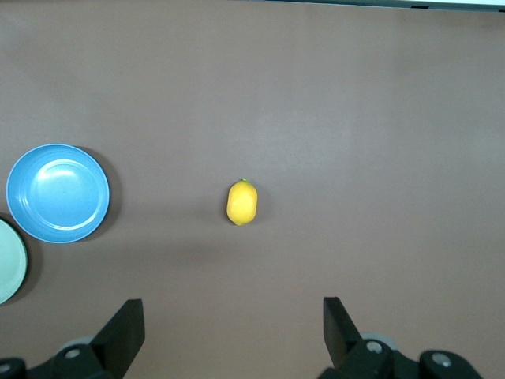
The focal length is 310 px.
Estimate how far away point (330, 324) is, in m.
0.134
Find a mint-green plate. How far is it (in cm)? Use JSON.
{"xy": [13, 250], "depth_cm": 61.6}
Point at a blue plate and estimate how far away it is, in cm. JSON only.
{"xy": [58, 195], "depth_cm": 61.7}
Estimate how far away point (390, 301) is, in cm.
66.5
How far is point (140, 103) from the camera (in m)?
0.617
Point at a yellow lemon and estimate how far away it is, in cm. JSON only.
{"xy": [242, 197], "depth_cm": 58.2}
